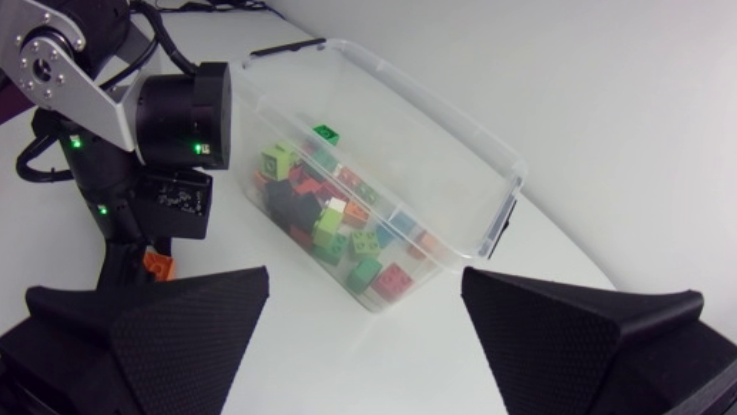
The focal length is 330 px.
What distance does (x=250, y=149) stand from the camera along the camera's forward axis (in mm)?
329

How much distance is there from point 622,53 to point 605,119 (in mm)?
125

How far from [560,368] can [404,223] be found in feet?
0.554

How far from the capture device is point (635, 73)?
372mm

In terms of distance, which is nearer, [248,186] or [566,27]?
[248,186]

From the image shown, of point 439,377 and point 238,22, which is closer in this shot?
point 439,377

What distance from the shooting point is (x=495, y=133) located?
60.8 cm

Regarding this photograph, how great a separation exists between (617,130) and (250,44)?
0.792 meters

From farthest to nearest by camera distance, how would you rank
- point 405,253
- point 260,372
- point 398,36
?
point 398,36
point 260,372
point 405,253

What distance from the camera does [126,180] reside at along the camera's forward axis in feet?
0.544

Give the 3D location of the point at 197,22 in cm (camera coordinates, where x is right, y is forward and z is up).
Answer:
(-45.6, 67.0, 48.6)

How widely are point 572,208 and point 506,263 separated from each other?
0.229m

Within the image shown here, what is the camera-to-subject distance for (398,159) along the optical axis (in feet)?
1.345

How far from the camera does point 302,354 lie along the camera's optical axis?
297 mm

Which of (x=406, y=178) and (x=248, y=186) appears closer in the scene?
(x=248, y=186)

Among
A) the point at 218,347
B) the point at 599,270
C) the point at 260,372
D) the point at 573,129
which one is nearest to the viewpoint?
the point at 218,347

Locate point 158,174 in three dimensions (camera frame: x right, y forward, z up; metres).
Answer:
(-0.140, 0.184, 0.020)

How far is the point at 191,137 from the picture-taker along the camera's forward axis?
0.157 metres

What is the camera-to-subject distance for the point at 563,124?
0.507 meters

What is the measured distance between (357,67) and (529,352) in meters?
0.387

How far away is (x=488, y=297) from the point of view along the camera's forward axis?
0.083 m

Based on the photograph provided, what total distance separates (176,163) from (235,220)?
20.8cm

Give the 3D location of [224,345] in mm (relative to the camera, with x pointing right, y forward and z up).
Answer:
(-35, 69, -34)
